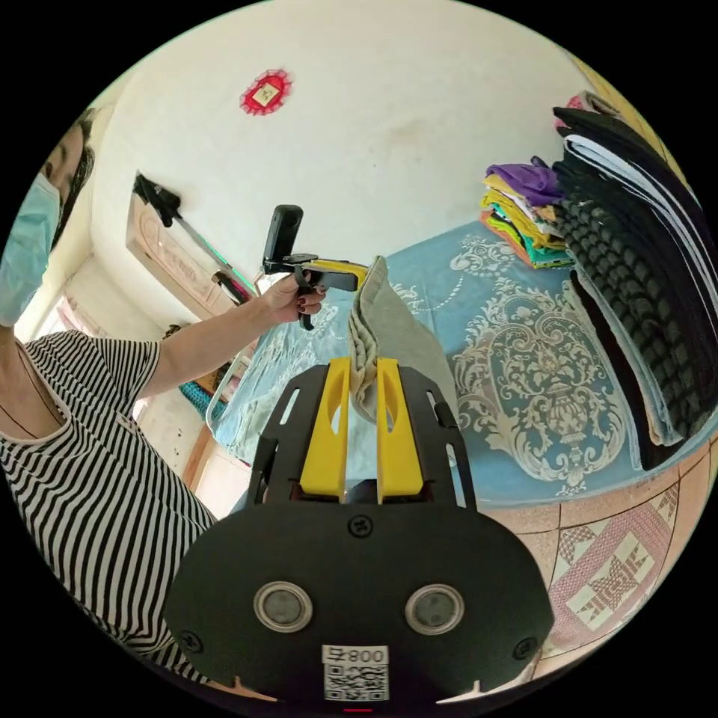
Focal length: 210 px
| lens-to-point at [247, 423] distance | 76.4 cm. |
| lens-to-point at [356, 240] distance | 95.5 cm. |
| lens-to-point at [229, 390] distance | 213.2 cm. |
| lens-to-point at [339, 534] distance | 4.3 cm. |
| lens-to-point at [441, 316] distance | 54.0 cm. |
